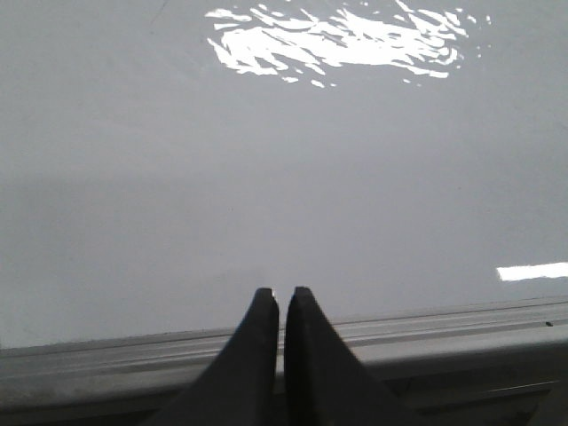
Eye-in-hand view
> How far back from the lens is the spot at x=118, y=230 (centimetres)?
17.3 centimetres from the camera.
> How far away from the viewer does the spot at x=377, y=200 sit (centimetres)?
Around 19.1 centimetres.
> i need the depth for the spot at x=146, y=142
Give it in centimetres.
Close to 17.7 centimetres.
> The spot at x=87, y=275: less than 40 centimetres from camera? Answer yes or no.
Yes.
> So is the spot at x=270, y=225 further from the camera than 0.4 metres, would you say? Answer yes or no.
No.
